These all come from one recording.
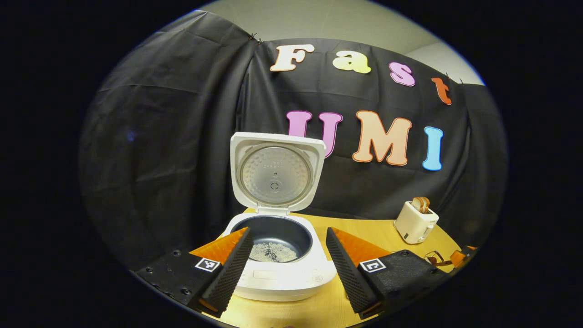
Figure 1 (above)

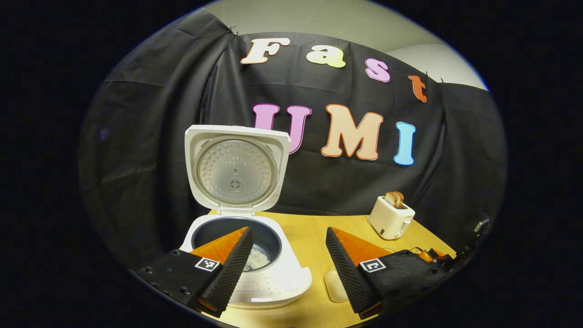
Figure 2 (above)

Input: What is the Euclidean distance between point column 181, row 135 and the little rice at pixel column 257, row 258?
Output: About 63.7 centimeters.
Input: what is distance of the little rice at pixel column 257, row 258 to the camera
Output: About 30.2 centimeters from the camera.
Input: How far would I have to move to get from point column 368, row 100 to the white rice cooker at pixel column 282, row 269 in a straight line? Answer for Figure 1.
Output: ~80.5 centimeters
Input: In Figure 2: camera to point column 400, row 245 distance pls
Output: 38.8 centimeters, roughly.
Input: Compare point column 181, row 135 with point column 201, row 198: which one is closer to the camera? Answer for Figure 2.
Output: The closer one is point column 201, row 198.
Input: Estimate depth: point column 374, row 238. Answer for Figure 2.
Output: Close to 47.2 centimeters.
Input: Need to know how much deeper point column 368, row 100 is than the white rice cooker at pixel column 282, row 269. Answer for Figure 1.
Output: Around 40.5 centimeters, I think.
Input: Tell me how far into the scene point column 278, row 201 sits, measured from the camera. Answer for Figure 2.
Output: The camera is 75.2 centimeters from point column 278, row 201.
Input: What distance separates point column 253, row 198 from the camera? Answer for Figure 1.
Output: 37.9 centimeters or so.
